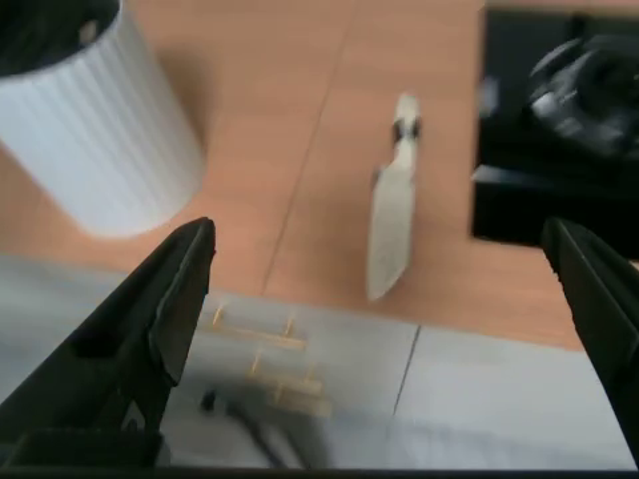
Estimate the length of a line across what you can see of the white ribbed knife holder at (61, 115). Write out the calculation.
Real size ≈ 14.5 cm
Opposite edges: (16, 159), (143, 37)
Apparent size = √((143 - 16)² + (159 - 37)²) = 176 px
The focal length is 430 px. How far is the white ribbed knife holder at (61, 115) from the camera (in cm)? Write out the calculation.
Depth = focal length · real size / apparent size = 430 · 14.5 / 176 = 35.4 cm
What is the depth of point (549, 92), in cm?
55.5
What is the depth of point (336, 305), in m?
0.42
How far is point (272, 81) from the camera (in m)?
0.58
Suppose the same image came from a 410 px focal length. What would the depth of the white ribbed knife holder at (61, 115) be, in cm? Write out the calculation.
Depth = focal length · real size / apparent size = 410 · 14.5 / 176 = 33.8 cm
